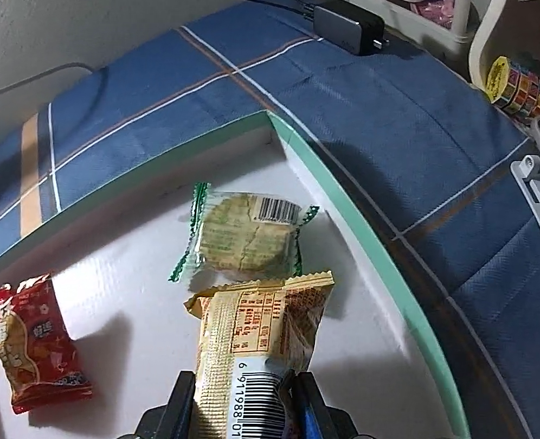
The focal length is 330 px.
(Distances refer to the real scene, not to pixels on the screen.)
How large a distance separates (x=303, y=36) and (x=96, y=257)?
0.31m

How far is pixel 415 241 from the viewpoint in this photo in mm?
194

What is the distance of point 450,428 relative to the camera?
122 mm

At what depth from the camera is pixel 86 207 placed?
21.0 centimetres

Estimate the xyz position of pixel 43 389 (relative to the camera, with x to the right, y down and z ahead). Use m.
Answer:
(-0.136, 0.095, 0.146)

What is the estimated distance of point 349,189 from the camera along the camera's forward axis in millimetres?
218

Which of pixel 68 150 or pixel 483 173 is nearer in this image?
pixel 483 173

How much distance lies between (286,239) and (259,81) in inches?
7.18

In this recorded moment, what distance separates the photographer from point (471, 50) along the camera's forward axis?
0.884 ft

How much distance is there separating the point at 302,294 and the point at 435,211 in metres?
0.14

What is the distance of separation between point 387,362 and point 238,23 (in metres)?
0.40

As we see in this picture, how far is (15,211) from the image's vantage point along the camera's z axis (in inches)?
10.08

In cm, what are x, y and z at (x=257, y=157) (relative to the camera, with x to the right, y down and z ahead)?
(-0.9, -4.5, 23.8)

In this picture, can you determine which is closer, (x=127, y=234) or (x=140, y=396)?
(x=140, y=396)

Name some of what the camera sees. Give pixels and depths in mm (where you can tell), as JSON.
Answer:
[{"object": "red peanut bag", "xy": [33, 344], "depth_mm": 150}, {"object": "tan barcode-printed snack pack", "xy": [258, 372], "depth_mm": 93}, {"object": "clear-wrapped round biscuit", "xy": [246, 236]}]

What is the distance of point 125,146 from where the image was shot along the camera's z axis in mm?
270

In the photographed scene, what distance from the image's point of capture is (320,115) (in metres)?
0.26

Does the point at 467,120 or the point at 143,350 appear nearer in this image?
the point at 143,350
